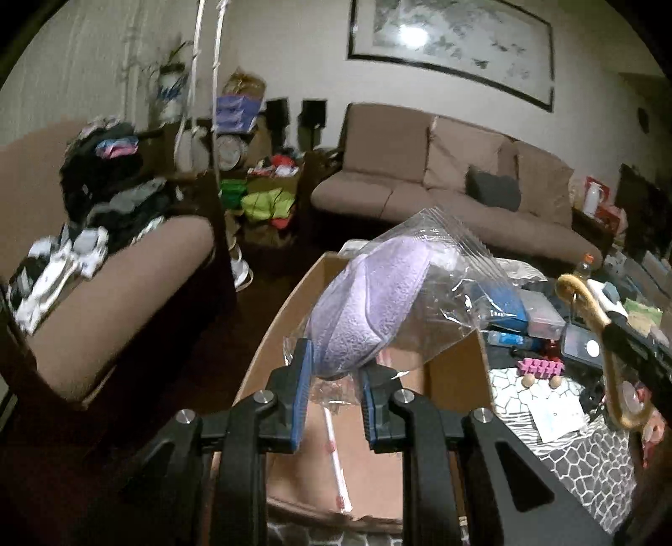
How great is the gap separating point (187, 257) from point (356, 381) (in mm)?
742

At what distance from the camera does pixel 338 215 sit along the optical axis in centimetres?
125.4

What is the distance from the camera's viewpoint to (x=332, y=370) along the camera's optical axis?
101mm

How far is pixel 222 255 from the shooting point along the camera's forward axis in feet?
2.969

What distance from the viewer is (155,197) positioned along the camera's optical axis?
68.0 cm

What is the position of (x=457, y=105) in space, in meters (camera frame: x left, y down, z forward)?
(-0.905, -1.304, 1.439)

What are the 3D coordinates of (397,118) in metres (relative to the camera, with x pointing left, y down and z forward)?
(-0.415, -1.089, 1.455)

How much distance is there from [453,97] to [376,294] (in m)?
2.082

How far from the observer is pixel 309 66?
146.7 centimetres

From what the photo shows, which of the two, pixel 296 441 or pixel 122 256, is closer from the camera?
pixel 296 441

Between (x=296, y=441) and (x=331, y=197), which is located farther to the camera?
(x=331, y=197)

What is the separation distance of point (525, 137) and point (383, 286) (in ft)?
7.525

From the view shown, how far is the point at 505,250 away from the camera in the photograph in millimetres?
1122

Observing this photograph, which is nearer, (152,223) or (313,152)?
(152,223)

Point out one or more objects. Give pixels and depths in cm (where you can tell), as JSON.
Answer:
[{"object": "folded purple cloth", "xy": [370, 311], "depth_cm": 9.5}, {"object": "thin pink-and-white stick", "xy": [336, 458], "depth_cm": 25.2}, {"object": "open cardboard box", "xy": [457, 374], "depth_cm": 25.0}, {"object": "armchair", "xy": [125, 284], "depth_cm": 47.5}, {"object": "clear plastic bag", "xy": [437, 302]}]

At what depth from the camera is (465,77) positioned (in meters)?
1.295

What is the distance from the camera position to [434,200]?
1.257 meters

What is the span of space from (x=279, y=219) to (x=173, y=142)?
2.444 ft
